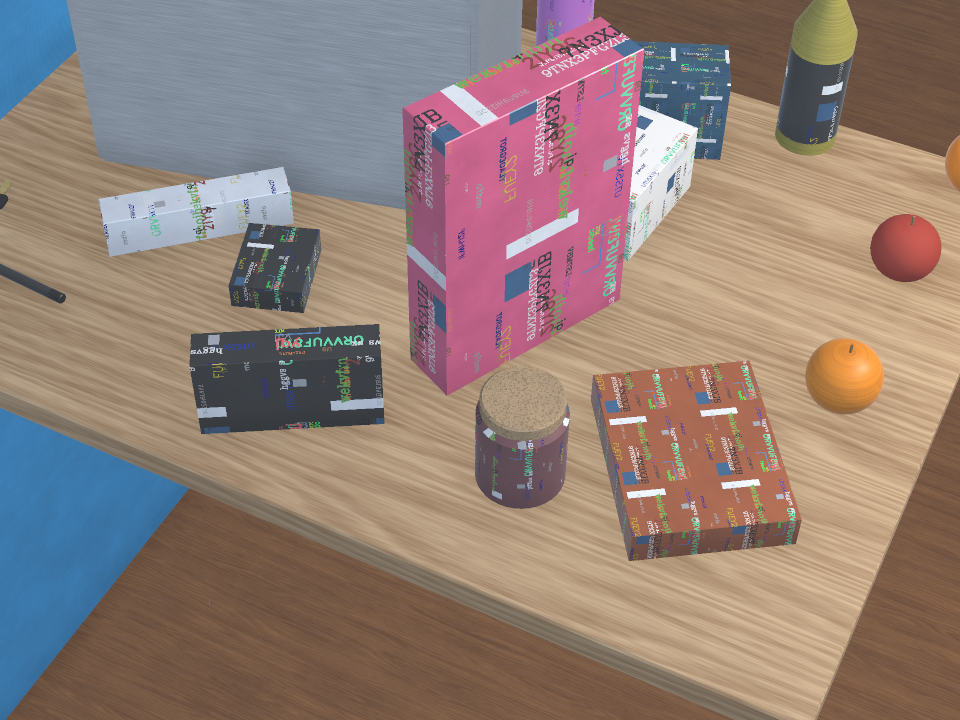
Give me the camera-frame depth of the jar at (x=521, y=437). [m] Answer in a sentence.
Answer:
Its depth is about 1.4 m.
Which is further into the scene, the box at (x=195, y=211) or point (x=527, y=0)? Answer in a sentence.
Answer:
Point (x=527, y=0) sits farther back.
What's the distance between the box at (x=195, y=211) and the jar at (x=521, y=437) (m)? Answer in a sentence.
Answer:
It's about 0.5 m.
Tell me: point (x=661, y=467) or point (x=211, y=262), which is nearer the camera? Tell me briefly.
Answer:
point (x=661, y=467)
